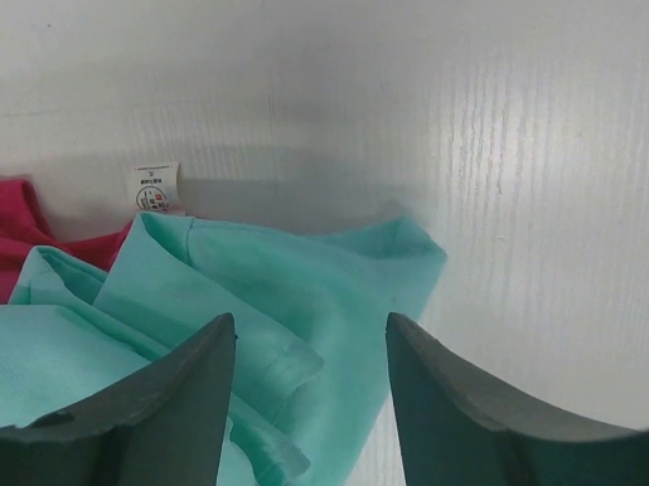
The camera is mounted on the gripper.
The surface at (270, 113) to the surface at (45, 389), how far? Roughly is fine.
approximately 145 mm

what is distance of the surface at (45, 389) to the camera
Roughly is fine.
approximately 171 mm

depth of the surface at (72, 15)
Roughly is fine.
approximately 221 mm

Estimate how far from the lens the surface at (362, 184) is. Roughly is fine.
approximately 231 mm

